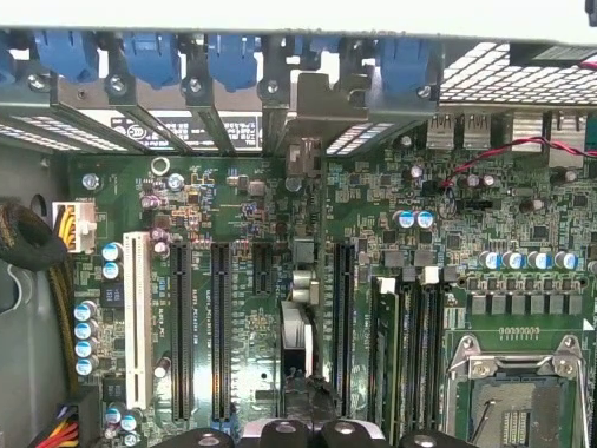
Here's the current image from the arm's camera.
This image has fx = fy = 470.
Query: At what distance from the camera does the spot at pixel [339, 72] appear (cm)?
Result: 12.6
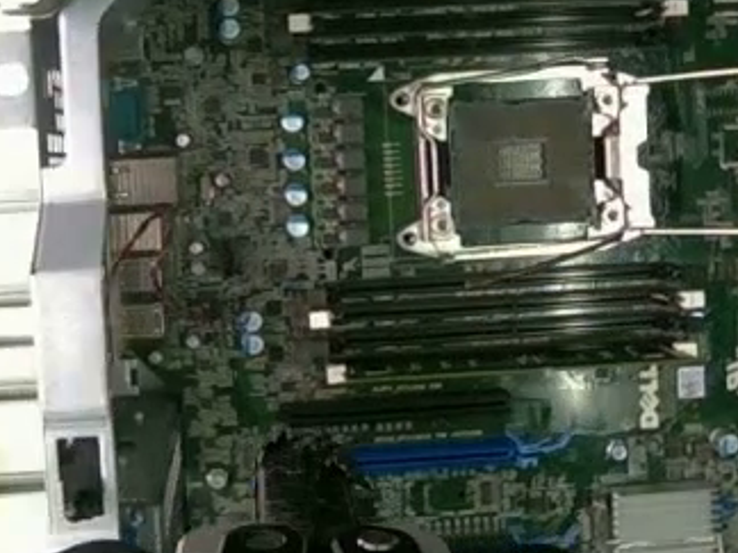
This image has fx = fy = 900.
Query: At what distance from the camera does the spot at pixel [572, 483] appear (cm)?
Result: 38.8
